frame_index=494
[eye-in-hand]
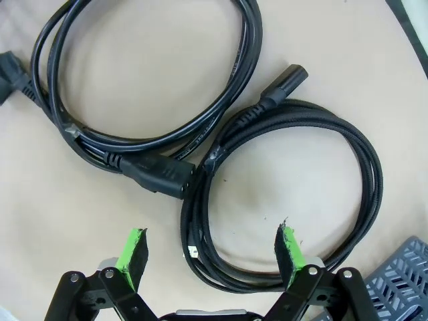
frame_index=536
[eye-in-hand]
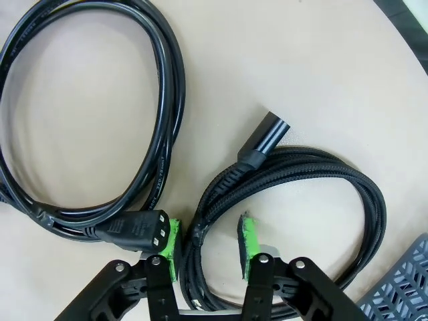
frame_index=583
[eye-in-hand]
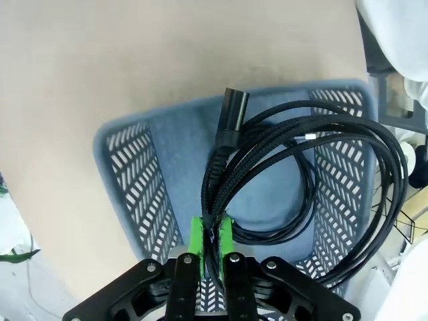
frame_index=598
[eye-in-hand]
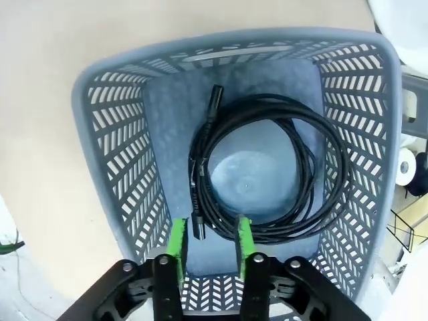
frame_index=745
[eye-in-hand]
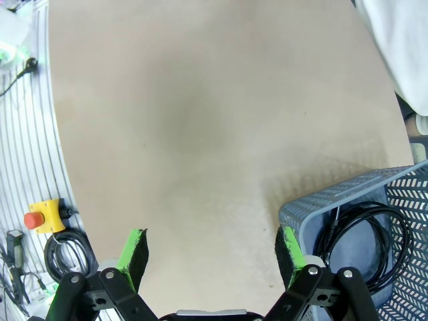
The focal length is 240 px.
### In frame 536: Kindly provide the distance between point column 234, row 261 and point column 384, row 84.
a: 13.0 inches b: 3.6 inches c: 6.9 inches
c

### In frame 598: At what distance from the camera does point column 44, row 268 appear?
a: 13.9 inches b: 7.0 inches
a

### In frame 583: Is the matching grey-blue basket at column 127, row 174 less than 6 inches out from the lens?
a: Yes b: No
b

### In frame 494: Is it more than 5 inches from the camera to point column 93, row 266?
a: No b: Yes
b

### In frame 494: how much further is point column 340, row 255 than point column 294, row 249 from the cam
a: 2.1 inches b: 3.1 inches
b

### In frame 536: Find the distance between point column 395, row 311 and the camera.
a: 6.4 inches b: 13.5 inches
a

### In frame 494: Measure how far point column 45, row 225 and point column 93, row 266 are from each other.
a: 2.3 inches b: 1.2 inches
a

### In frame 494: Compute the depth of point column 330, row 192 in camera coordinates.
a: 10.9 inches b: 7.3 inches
b

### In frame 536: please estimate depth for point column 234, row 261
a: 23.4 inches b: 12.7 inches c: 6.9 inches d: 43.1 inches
c

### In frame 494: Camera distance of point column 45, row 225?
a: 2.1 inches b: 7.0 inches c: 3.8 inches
b

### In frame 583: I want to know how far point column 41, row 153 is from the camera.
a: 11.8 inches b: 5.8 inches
a

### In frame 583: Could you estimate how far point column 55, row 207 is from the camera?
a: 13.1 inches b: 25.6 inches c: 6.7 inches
a

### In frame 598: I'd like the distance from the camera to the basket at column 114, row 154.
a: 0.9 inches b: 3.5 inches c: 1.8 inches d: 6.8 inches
d

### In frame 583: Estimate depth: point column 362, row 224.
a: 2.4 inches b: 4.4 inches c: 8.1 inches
c

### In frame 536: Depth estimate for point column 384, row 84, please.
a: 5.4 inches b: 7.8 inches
a

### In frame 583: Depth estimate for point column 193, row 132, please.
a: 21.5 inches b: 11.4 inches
b

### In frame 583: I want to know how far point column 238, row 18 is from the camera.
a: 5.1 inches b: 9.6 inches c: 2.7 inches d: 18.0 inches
b

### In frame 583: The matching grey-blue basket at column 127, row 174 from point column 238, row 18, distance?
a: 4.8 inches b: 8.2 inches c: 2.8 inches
b

